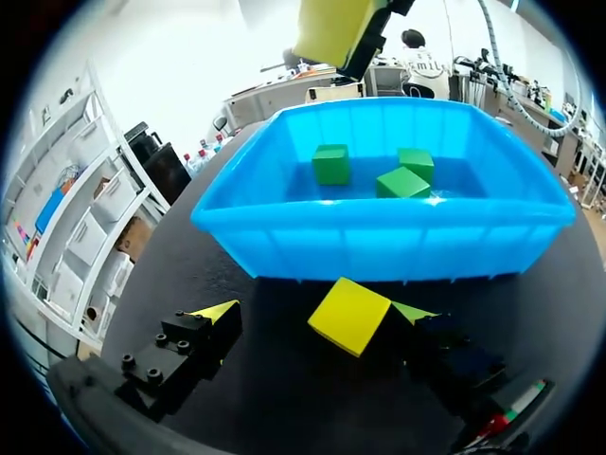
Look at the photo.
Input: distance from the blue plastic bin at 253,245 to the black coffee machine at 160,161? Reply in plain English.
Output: 1521 mm or so.
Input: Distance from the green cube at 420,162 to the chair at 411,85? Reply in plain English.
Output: Somewhere around 1663 mm.
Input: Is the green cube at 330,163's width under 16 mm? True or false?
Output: False
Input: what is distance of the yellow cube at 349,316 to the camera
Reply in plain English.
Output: 87 mm.
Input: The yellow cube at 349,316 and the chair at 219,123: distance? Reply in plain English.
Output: Approximately 2186 mm.
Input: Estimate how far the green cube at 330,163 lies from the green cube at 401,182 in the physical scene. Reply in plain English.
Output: They're about 71 mm apart.
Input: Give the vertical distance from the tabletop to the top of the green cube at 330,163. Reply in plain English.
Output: It reaches 34 mm.
